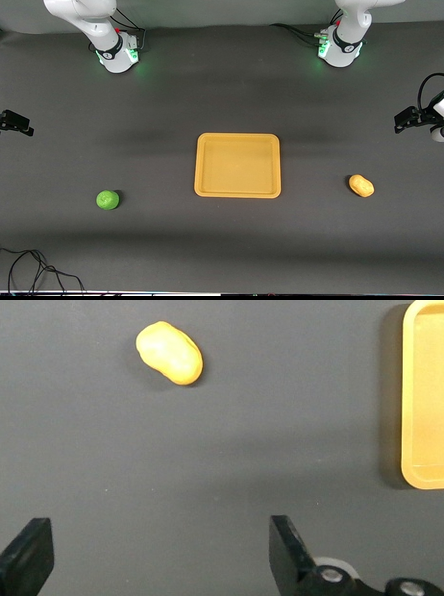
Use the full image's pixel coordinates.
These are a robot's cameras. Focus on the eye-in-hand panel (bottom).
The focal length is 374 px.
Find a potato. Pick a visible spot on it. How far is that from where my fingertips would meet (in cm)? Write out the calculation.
Where the fingertips would meet: pixel (162, 540), depth: about 16.4 cm
Potato: pixel (170, 354), depth: about 45.6 cm
Ahead = object depth - fingertip depth = 45.6 - 16.4 = 29.2 cm
Right of the fingertips: about -0.8 cm
Down from the fingertips: about -11.8 cm
Straight-line distance = sqrt(ahead^2 + right^2 + down^2) = sqrt(29.2^2 + (-0.8)^2 + (-11.8)^2) = 31.5 cm
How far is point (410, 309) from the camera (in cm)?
47.9
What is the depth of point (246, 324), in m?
0.51
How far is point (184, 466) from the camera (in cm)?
52.9
